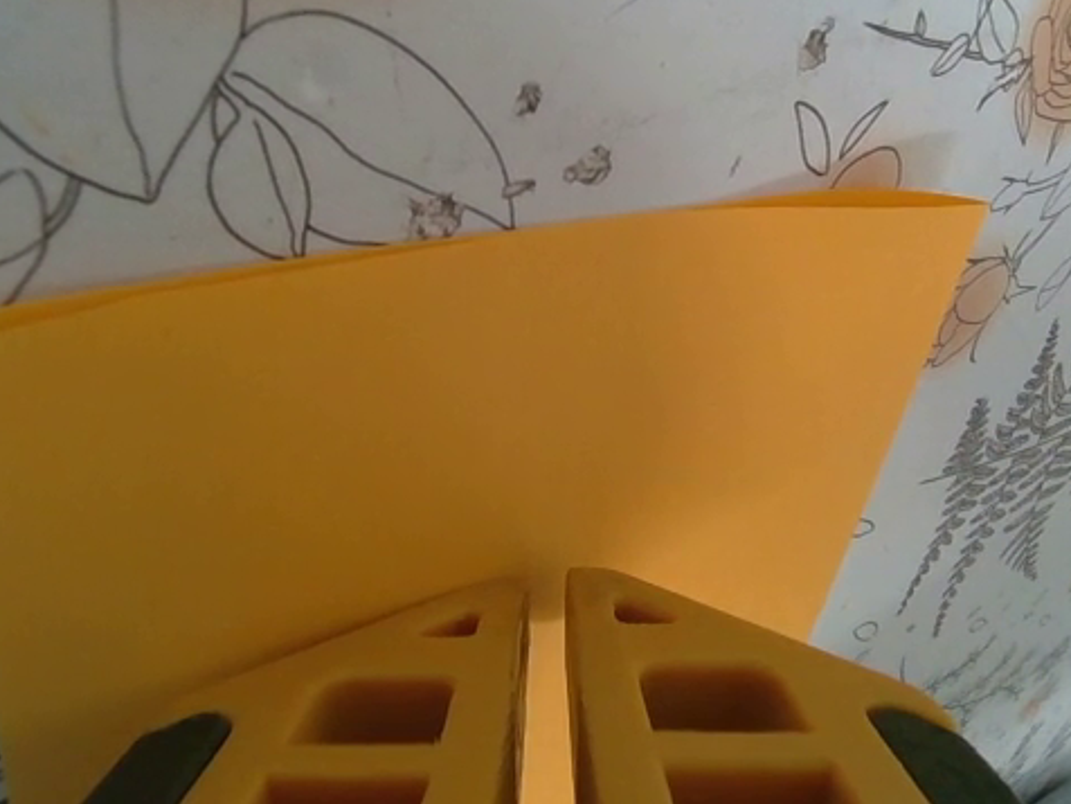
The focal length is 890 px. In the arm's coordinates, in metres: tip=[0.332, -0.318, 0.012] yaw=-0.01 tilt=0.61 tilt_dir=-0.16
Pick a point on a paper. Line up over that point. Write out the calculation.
Paper: pixel (214, 471)
Going straight down, the gripper lands at: (534, 603)
Error right in the picture ≈ -0.028 m
Error up in the picture ≈ 0.036 m
Picture right, in the arm's axes = (cos(yaw), sin(yaw)) = (cos(-0.01), sin(-0.01)) = (1.000, -0.010)
Picture up, in the arm's axes = (-sin(yaw), cos(yaw)) = (0.010, 1.000)
Move = error right × picture right + error up × picture up = -0.028 × (1.000, -0.010) + 0.036 × (0.010, 1.000) = (-0.028, 0.036) m
Target = tip + move = (0.332, -0.318) + (-0.028, 0.036) = (0.304, -0.282) m
Distance to move = √((-0.028)² + 0.036²) = 0.046 m
Already lined up (within 0.02 m)? 0.046 ≥ 0.02, so no
